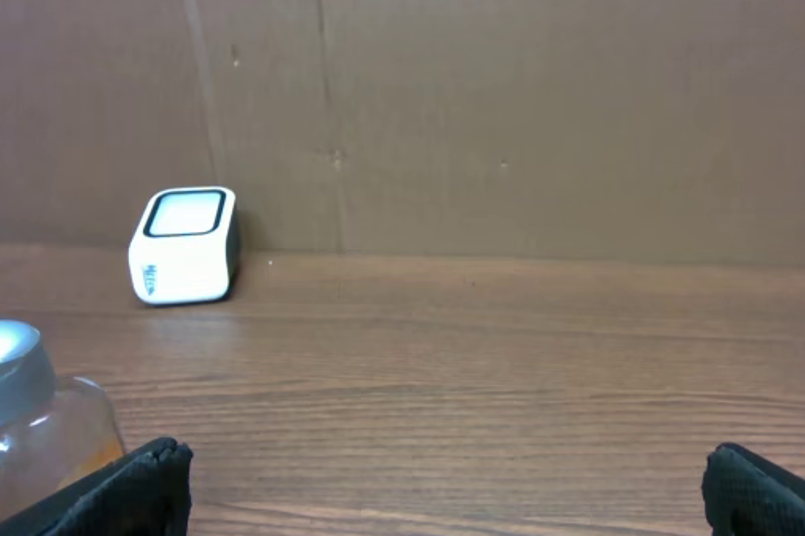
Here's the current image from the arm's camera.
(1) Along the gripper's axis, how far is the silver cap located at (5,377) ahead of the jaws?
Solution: 0.064 metres
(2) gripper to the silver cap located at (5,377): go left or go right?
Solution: left
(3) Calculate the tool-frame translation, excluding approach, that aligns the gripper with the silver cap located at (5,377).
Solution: left 0.147 metres, down 0.027 metres
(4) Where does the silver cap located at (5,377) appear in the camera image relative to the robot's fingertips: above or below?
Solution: above
